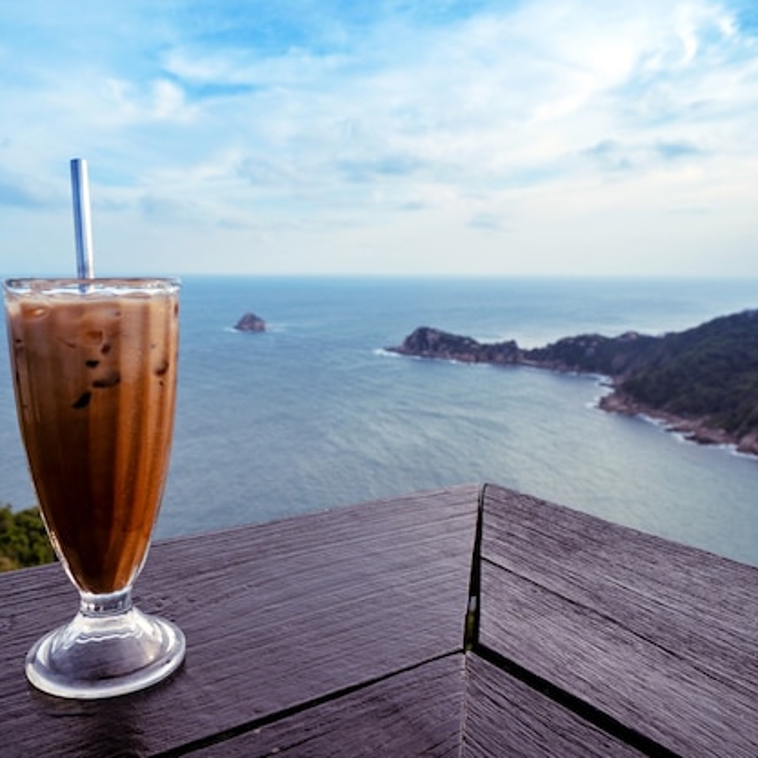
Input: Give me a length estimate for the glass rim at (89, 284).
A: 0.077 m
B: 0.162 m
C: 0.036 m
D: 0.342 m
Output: A
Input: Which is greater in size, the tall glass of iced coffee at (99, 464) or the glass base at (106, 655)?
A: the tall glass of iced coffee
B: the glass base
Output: A
